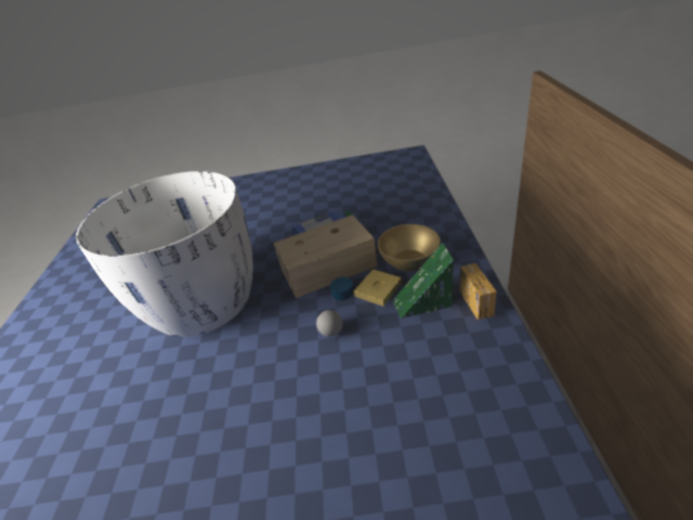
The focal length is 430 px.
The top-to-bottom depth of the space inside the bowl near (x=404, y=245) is 4.3 cm.
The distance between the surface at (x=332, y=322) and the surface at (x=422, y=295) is 15.1 cm.
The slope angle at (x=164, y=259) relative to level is 90 degrees.
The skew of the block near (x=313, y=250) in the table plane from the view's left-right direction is 23 degrees.
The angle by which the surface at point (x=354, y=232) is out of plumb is 90 degrees.
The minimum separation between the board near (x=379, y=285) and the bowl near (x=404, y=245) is 1.5 cm.
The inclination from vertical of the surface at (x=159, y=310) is 9 degrees.
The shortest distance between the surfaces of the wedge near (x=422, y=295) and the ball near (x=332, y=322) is 9.7 cm.
